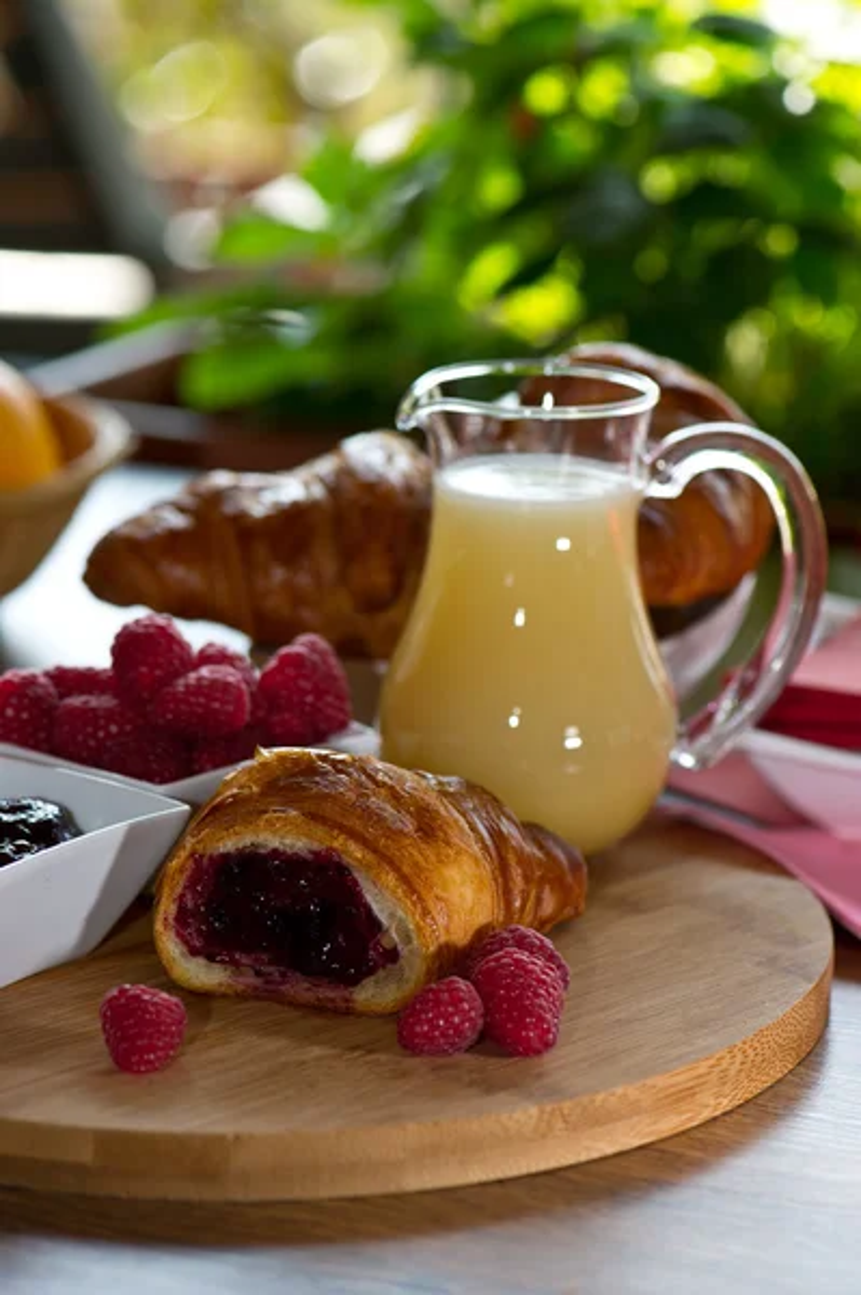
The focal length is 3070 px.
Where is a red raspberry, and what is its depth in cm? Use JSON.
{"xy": [518, 1002], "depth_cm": 63.8}
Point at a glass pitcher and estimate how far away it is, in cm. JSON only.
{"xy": [570, 594], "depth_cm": 73.4}
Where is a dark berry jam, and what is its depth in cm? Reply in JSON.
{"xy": [283, 916], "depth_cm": 66.3}
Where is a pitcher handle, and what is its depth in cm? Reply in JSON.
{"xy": [795, 570], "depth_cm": 76.5}
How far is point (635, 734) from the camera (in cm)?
73.6
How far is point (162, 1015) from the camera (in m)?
0.632
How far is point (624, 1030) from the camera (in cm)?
65.7
